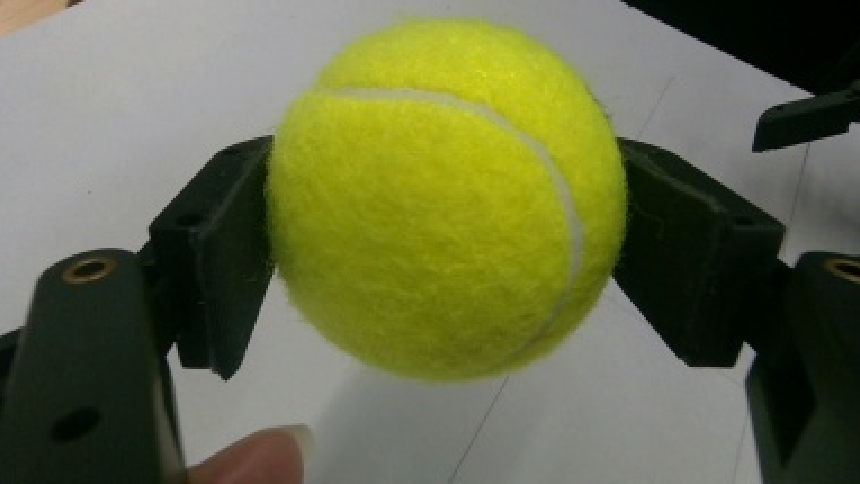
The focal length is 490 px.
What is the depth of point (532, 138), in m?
0.079
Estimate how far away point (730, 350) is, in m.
0.084
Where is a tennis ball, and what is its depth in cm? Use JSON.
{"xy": [449, 181], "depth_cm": 7.8}
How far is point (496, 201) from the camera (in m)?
0.078
